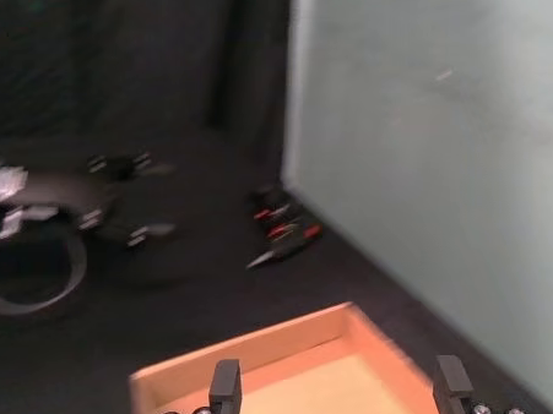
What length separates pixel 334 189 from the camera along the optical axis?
113.5 cm

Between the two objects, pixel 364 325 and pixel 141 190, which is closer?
pixel 364 325

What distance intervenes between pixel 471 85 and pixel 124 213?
22.08 inches

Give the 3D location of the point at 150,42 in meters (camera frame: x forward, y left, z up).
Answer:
(0.915, 0.236, 0.310)

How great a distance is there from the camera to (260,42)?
3.490ft

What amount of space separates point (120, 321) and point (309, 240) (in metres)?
0.255

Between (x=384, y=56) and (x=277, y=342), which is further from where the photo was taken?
(x=384, y=56)

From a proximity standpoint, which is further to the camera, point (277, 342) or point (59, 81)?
point (59, 81)

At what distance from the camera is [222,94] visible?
3.466ft

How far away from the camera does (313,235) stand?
63.1cm

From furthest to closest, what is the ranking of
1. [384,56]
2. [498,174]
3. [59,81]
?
1. [384,56]
2. [59,81]
3. [498,174]

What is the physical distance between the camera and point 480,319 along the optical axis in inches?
32.05

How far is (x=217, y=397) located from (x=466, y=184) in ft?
2.411

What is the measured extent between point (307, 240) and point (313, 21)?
685 mm

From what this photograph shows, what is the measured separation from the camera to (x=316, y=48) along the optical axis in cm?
110.9

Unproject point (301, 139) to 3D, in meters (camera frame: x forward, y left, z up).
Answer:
(1.229, -0.063, 0.173)

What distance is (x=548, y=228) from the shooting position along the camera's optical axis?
0.676m

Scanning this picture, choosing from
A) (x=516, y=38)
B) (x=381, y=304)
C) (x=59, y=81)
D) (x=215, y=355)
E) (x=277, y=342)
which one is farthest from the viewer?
(x=59, y=81)

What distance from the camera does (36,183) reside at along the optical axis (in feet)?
1.395

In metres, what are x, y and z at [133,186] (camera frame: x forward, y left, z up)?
(0.696, 0.203, 0.029)

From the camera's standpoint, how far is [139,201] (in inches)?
25.93

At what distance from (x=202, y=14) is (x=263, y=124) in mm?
289

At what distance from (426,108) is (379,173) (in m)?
0.182
